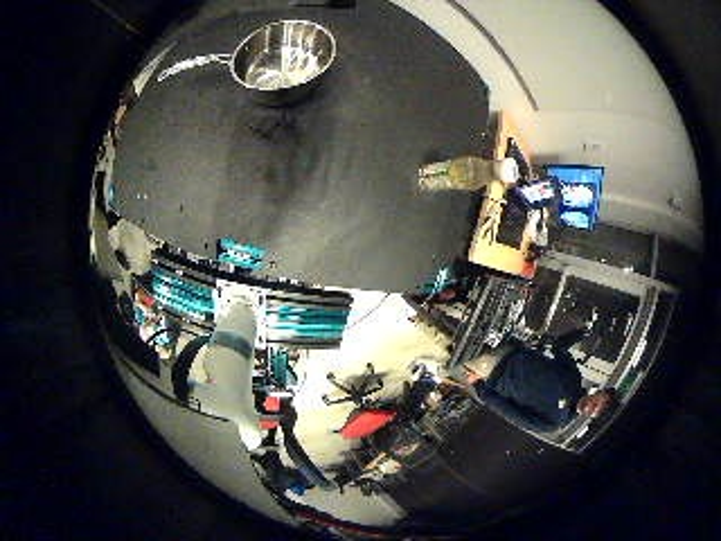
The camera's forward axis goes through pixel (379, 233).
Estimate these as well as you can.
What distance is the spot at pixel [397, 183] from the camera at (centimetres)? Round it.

~39 centimetres.

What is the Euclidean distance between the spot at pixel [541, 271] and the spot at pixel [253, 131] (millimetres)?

~3326 millimetres.

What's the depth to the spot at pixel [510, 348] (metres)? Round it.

~0.78 metres.

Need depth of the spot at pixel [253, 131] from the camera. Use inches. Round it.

~9 inches.

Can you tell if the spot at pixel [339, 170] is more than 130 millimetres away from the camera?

Yes.

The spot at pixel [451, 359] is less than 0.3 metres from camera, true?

No.

